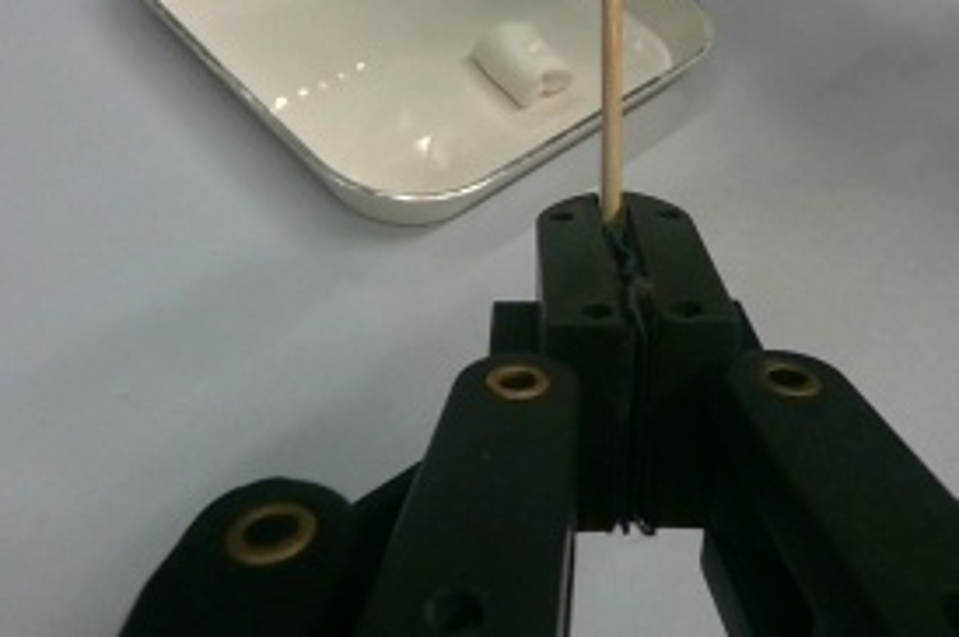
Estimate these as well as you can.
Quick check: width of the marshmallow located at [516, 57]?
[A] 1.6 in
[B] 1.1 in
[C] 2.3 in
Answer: [B]
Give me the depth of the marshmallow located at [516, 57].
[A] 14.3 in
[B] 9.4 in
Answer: [B]
